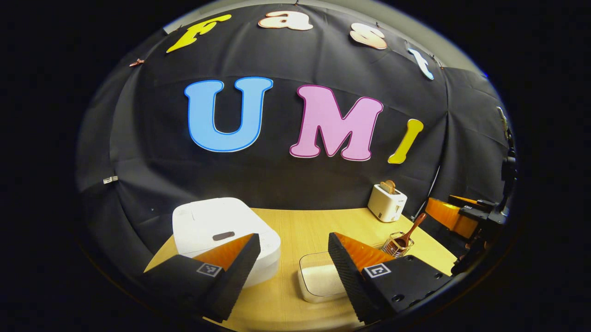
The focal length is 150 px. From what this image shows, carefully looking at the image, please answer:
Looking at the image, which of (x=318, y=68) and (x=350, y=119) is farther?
(x=350, y=119)

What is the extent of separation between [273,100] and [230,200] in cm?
40.6

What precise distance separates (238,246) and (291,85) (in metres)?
0.518

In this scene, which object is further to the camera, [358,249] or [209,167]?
[209,167]

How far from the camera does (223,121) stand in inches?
17.98

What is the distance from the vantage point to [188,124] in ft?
1.416

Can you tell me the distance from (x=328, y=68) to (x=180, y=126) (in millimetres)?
617

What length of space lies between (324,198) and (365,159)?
0.928ft

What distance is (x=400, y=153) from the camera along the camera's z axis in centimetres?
60.7

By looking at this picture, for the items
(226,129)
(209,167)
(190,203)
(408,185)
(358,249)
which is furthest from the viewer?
(408,185)

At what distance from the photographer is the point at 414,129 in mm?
542

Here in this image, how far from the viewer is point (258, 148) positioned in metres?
0.526

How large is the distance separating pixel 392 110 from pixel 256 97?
55.8 cm

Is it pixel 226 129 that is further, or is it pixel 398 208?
pixel 398 208

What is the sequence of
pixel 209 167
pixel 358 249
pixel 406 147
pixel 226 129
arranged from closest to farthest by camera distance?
1. pixel 358 249
2. pixel 226 129
3. pixel 209 167
4. pixel 406 147

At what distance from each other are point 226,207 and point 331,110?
0.507m

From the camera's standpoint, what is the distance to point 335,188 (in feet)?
2.193

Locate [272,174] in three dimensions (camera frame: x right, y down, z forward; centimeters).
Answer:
(-9.4, 1.7, 59.0)

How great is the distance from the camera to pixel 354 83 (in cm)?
43.6

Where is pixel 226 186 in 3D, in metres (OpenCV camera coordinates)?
(-0.303, 0.081, 0.596)

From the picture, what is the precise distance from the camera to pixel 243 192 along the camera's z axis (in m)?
0.623

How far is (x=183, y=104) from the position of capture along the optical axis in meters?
0.390

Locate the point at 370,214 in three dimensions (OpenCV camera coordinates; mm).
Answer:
(420, 280, 715)
